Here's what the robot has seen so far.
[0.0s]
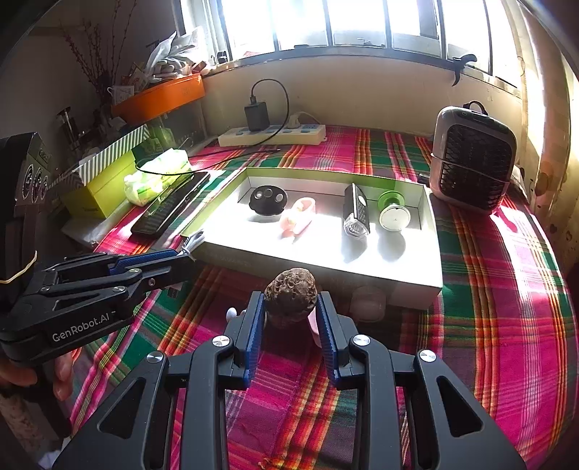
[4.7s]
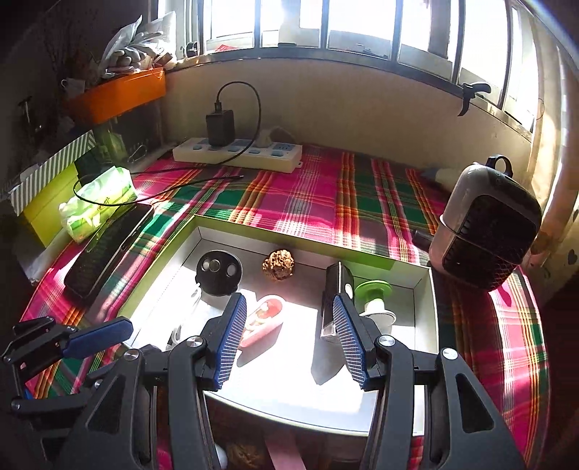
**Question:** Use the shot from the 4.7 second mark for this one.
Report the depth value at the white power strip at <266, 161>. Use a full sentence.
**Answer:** From the look of it, the white power strip at <266, 161> is 13.8 inches from the camera.

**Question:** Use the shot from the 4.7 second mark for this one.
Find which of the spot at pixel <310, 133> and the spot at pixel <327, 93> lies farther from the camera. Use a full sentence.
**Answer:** When the spot at pixel <310, 133> and the spot at pixel <327, 93> are compared by camera distance, the farther is the spot at pixel <310, 133>.

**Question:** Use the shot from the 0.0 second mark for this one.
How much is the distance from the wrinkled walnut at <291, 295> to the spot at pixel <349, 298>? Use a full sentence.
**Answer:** The Euclidean distance from the wrinkled walnut at <291, 295> to the spot at pixel <349, 298> measures 3.5 inches.

